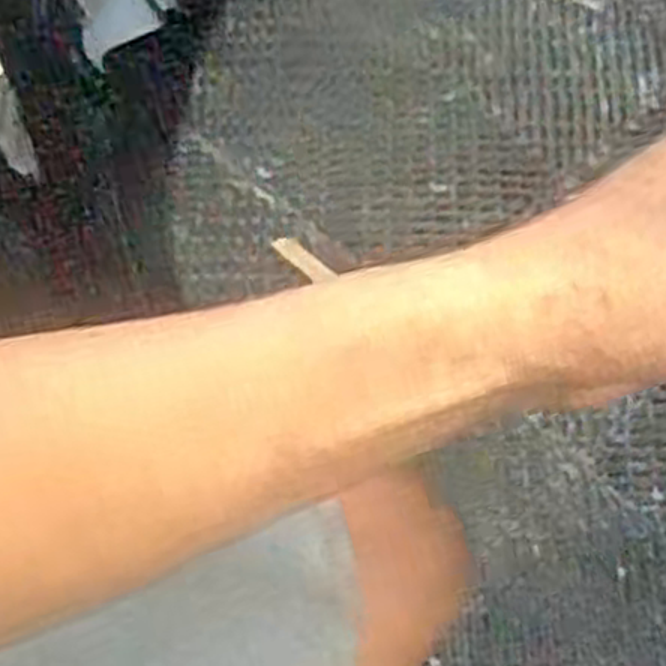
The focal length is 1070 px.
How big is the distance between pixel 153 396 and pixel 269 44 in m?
0.855

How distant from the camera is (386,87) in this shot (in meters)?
1.092

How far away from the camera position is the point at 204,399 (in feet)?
0.998

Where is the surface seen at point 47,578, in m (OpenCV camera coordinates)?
(-0.086, 0.074, 0.322)

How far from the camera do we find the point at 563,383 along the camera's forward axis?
0.287 m

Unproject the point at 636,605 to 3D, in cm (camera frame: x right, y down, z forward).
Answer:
(24.0, 21.5, 82.2)

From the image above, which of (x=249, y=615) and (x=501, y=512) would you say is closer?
(x=249, y=615)

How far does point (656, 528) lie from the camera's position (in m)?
0.850

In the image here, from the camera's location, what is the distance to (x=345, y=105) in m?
1.092

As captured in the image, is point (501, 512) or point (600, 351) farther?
point (501, 512)

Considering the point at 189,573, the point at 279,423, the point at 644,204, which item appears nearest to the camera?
the point at 644,204

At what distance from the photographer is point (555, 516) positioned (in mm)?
859

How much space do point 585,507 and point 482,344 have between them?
61.7cm

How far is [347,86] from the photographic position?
1094mm

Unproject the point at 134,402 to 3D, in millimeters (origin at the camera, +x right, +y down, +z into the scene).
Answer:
(-56, 20, 309)

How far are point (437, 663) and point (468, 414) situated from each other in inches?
22.00

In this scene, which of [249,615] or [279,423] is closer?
[279,423]

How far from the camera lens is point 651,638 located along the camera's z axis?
0.806 m

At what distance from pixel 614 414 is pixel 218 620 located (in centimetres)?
52.5

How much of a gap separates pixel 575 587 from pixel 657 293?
624mm

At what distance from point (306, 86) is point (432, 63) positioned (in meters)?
0.126

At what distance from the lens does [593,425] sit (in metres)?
0.895

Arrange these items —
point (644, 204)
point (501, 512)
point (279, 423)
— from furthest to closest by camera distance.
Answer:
point (501, 512) > point (279, 423) > point (644, 204)
